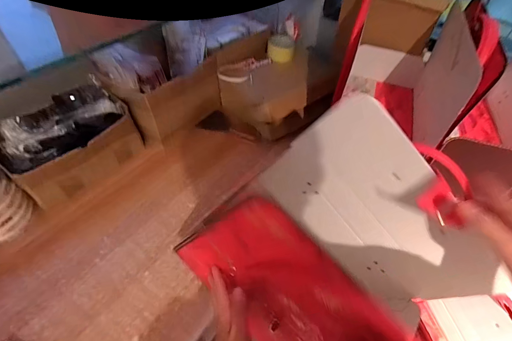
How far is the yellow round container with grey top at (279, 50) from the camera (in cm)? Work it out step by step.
Opposite edges: (281, 33), (281, 63)
True span ≈ 9.4 cm
Span in the image = 63 - 33 = 30 px
Focal length ≈ 290 px
Depth = focal length × true span / span in the image = 290 × 9.4 / 30 = 90.9 cm
